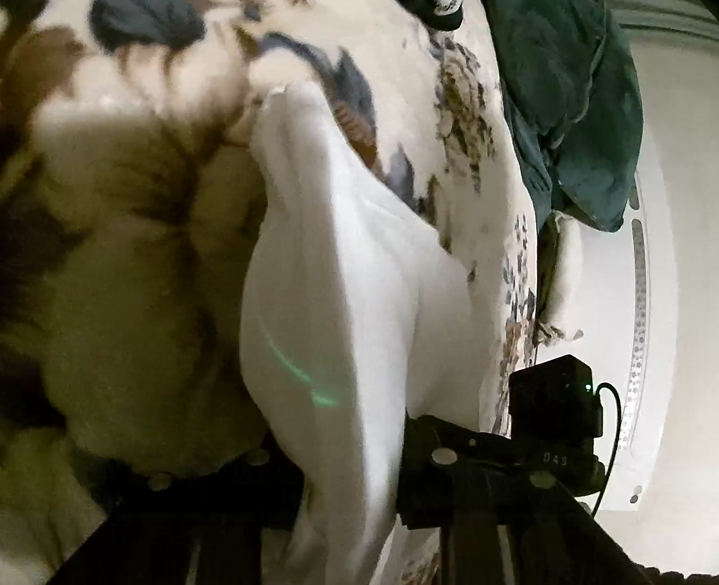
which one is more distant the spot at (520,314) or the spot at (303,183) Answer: spot at (520,314)
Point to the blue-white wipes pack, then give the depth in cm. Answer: no blue-white wipes pack in view
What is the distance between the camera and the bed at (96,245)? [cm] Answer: 6.4
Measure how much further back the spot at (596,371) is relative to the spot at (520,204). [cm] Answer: 19.5
